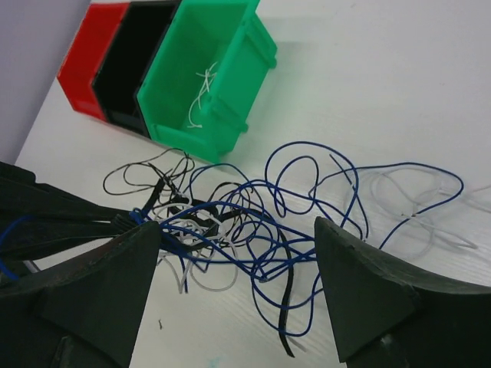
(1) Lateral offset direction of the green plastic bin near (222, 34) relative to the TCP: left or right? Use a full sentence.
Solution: In the photo, the green plastic bin is found to the left of the gripper.
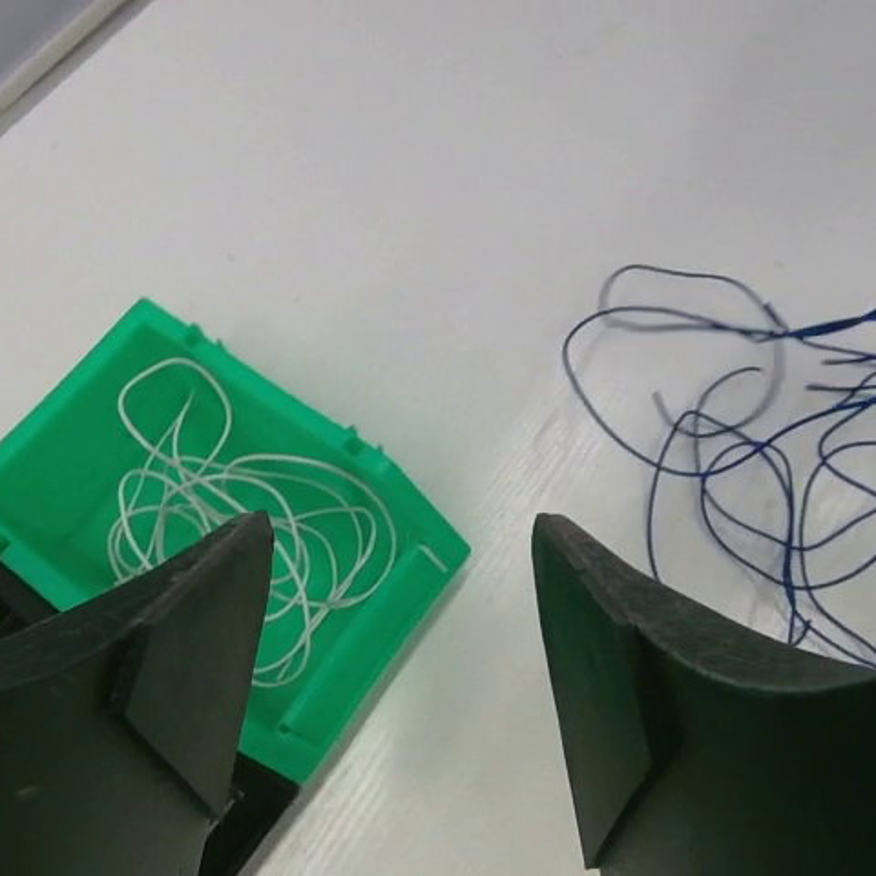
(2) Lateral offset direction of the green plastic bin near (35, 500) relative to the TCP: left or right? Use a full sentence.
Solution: In the photo, the green plastic bin is found to the left of the gripper.
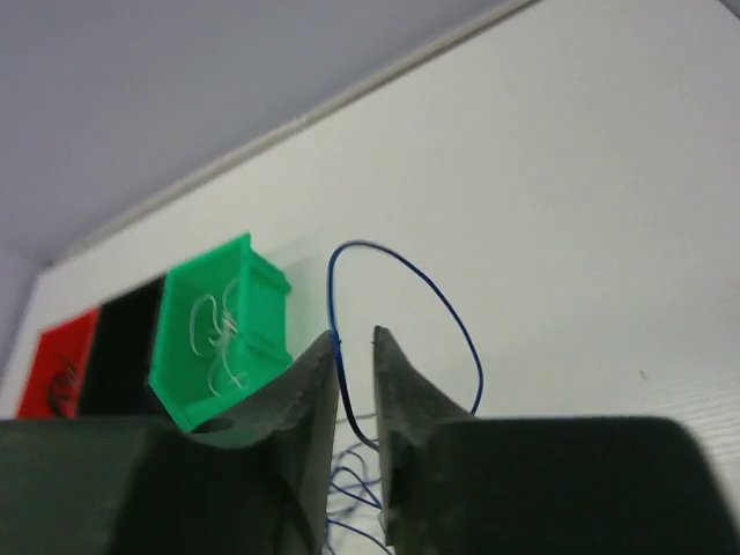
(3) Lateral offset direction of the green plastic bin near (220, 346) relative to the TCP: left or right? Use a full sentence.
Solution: In the photo, the green plastic bin is found to the left of the gripper.
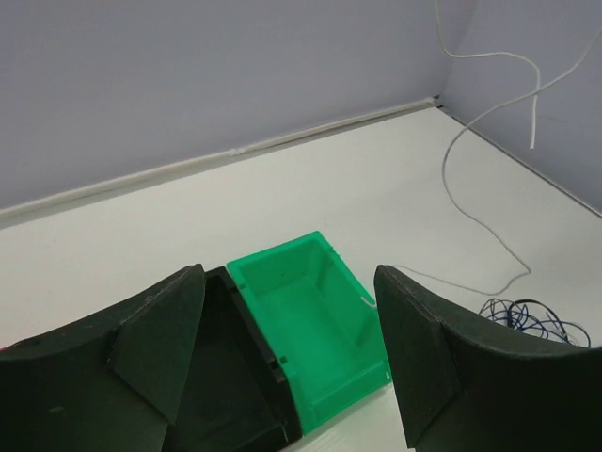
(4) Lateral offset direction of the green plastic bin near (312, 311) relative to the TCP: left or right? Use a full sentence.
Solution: In the photo, the green plastic bin is found to the right of the gripper.
